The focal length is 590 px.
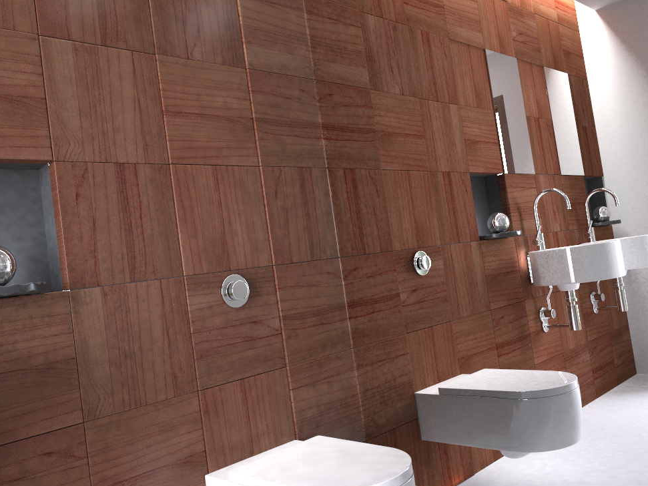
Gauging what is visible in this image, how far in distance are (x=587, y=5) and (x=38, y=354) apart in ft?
5.01

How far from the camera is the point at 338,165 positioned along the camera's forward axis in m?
2.04

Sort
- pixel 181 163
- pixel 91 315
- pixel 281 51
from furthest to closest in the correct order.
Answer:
pixel 281 51 → pixel 181 163 → pixel 91 315

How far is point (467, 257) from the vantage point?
169 centimetres

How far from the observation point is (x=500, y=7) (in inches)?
61.9

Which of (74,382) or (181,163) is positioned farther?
(181,163)

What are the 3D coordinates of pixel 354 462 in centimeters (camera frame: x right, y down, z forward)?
(7, 54, 146)

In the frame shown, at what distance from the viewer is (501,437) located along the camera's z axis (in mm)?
1656

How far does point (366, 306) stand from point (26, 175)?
109 cm

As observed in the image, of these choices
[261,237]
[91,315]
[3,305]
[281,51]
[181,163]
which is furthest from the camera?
[281,51]

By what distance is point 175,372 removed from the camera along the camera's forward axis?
159 centimetres

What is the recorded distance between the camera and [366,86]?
1.92 m

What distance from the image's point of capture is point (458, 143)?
66.5 inches

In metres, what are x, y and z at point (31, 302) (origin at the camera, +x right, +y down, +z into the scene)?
(-0.68, 0.14, 1.36)

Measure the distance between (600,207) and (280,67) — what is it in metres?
1.11

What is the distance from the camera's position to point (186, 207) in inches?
65.9

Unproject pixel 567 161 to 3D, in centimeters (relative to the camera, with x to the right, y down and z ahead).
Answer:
(60, -20, 147)

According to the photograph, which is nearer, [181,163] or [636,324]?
[636,324]

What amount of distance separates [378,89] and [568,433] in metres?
1.14

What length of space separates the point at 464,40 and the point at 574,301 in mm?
769

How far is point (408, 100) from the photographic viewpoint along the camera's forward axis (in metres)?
1.81

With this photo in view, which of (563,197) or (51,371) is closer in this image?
(51,371)

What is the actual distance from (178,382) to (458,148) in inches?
39.9
